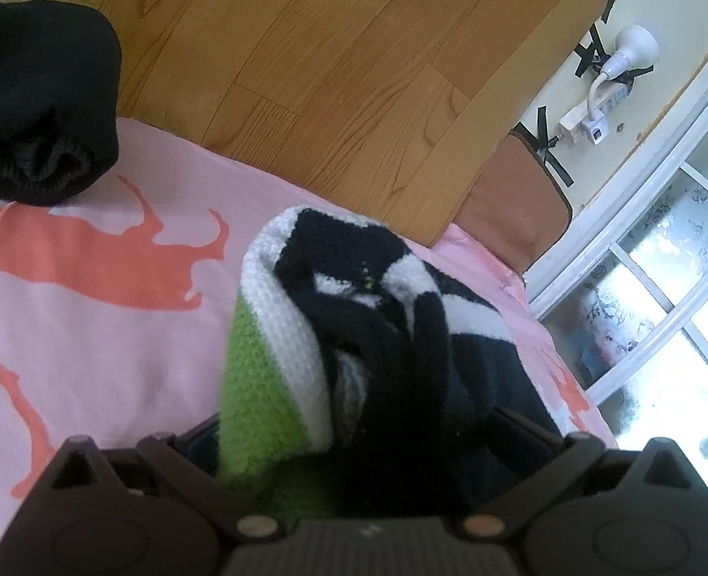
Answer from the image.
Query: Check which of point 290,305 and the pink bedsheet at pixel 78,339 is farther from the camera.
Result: the pink bedsheet at pixel 78,339
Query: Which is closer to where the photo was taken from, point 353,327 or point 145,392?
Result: point 353,327
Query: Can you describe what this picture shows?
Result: A gripper is close to a bundled green, white and black knitted item on a pink patterned sheet, with a rolled dark cloth, a wood-grain surface and a paned window around it.
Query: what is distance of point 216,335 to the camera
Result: approx. 17.0 centimeters
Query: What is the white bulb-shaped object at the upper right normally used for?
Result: It is normally used to give light.
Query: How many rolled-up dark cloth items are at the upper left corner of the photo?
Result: There is one rolled-up dark cloth item there.
